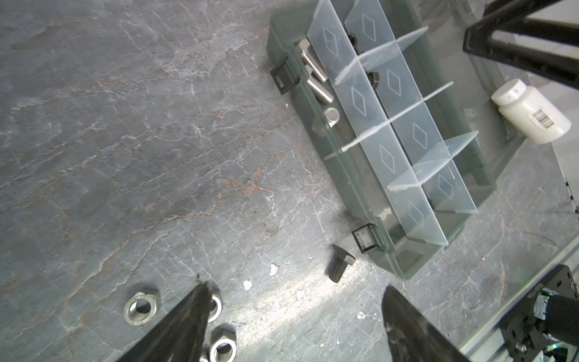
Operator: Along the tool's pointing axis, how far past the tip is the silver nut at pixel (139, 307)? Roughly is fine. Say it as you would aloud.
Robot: five centimetres
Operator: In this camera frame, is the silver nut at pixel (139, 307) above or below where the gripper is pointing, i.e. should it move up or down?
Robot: down
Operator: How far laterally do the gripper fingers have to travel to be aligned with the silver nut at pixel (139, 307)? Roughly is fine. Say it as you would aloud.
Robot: left: fourteen centimetres
